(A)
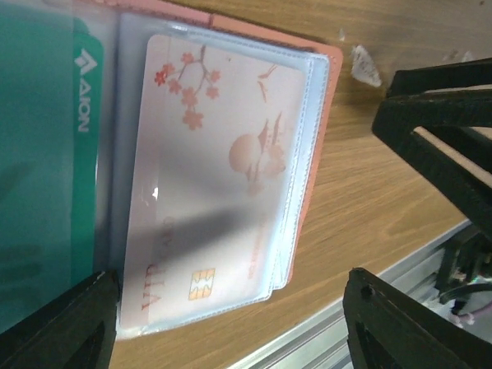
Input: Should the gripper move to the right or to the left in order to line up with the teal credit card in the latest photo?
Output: left
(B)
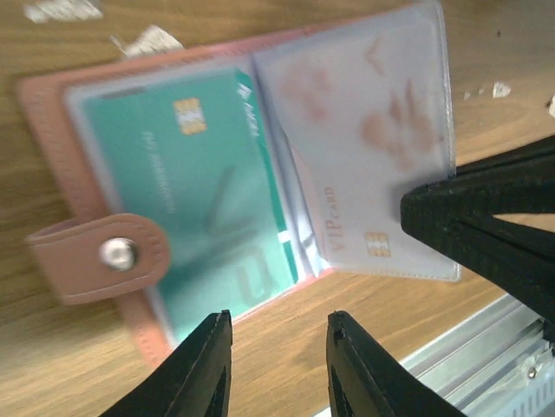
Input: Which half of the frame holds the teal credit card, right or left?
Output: left
